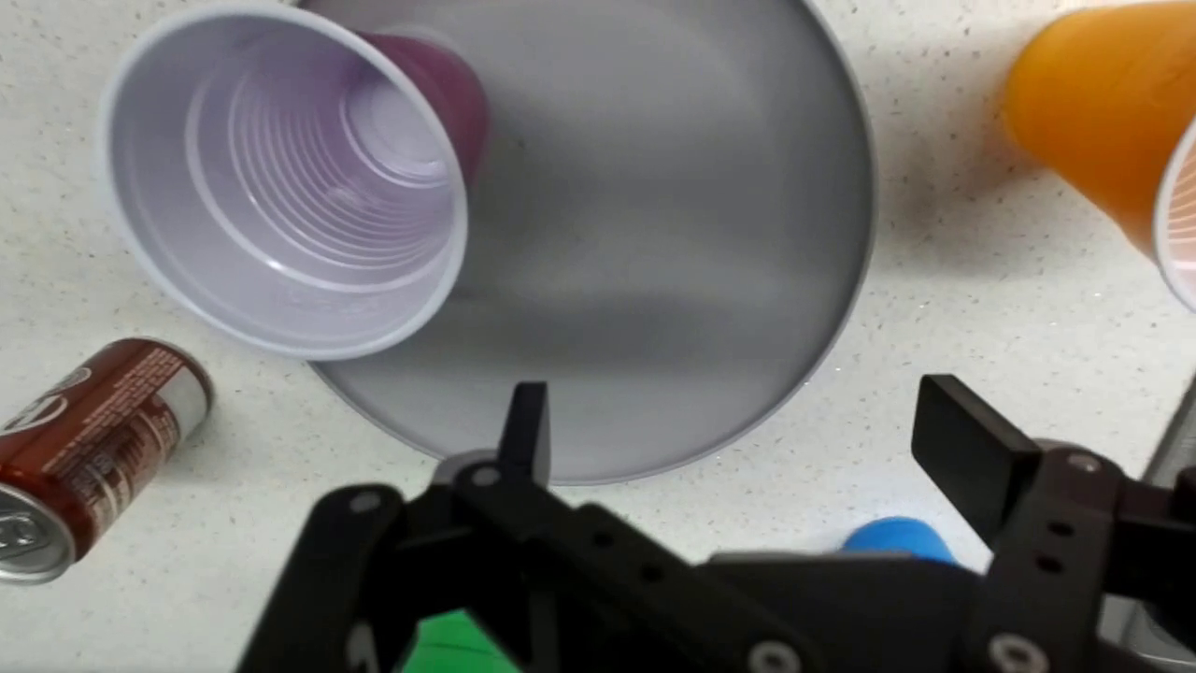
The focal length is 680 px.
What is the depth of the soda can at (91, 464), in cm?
26.8
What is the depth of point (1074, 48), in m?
0.23
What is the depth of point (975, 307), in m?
0.32
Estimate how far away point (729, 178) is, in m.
0.29
